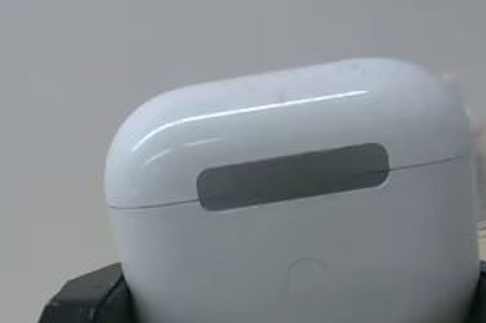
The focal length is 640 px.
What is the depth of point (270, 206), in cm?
8.2
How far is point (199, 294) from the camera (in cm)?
8.6
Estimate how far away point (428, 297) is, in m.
0.086
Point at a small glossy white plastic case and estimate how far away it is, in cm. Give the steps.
Location: (291, 206)
Opposite edges: (119, 248), (474, 194)
Span in pixels = √((474 − 119)² + (248 − 194)²) = 359 px
Physical span ≈ 4.8 cm
Distance = focal length × physical span / span in pixels = 640 × 4.8 / 359 = 8.6 cm
